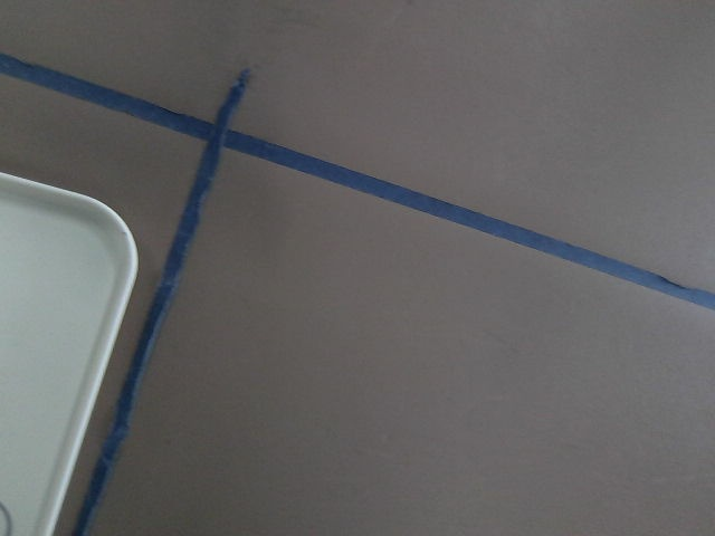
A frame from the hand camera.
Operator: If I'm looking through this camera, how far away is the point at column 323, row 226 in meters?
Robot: 0.291 metres
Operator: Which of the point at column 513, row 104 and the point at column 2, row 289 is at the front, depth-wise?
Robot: the point at column 2, row 289
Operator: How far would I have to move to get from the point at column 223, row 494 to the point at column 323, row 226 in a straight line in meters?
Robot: 0.156 metres
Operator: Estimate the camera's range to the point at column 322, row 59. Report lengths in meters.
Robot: 0.291 metres
